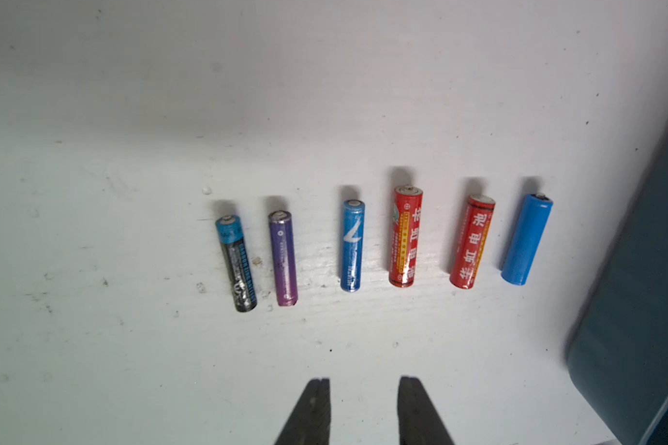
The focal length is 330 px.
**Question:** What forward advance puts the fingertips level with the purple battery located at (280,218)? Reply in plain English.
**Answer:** The along-axis distance from the fingertips to the purple battery located at (280,218) works out to 61 millimeters.

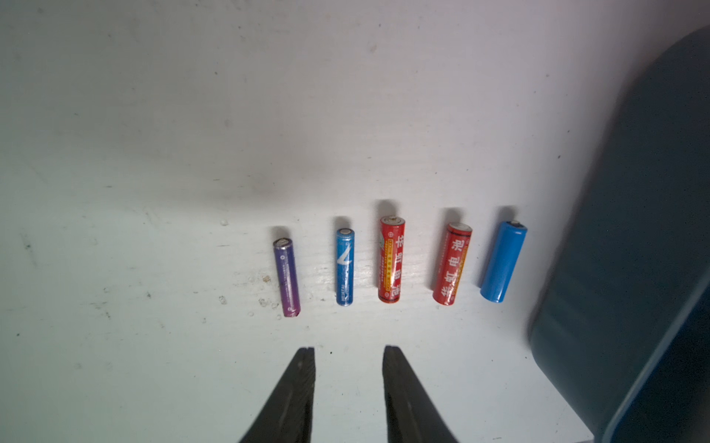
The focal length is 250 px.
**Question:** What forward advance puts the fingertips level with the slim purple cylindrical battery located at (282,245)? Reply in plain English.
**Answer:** The along-axis distance from the fingertips to the slim purple cylindrical battery located at (282,245) works out to 46 millimeters.

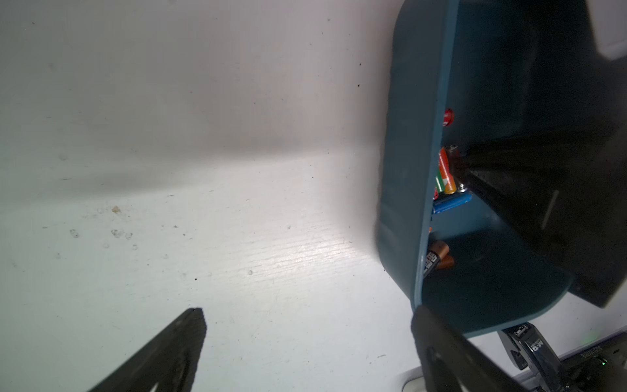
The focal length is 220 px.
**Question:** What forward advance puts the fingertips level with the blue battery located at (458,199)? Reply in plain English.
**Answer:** The along-axis distance from the fingertips to the blue battery located at (458,199) works out to 110 millimeters.

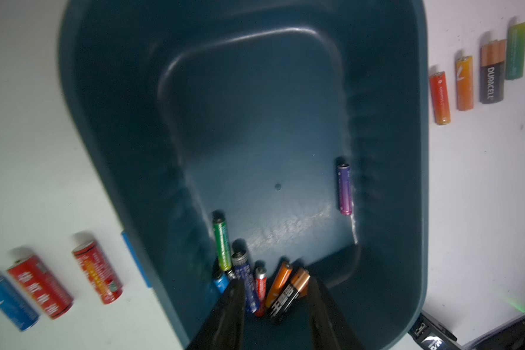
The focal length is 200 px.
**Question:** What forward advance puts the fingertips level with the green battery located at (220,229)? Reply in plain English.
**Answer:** The along-axis distance from the fingertips to the green battery located at (220,229) works out to 62 millimeters.

